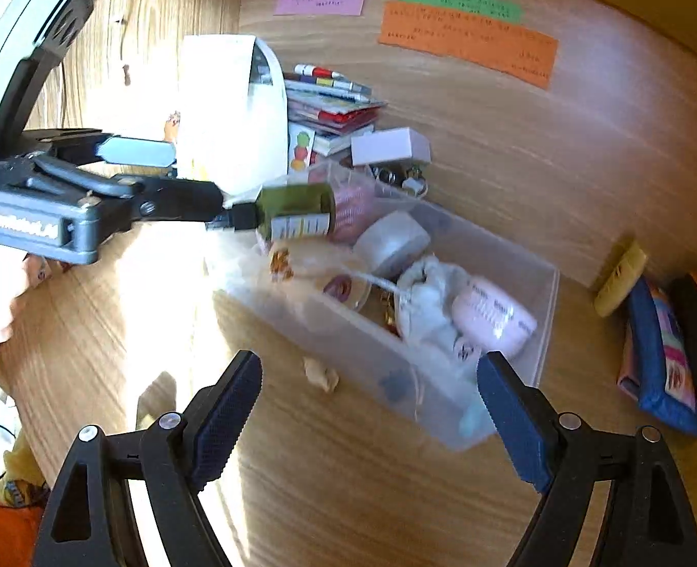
- pixel (186, 138) depth from viewpoint (inches): 14.3
- depth at pixel (414, 435) (inches): 7.9
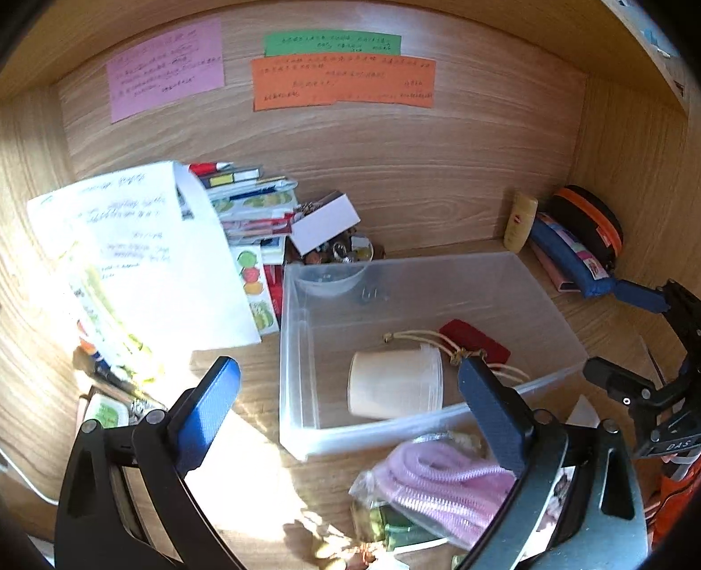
- pixel (145, 122) depth from viewpoint (inches): 8.9
- depth at pixel (411, 384) (inches): 8.3
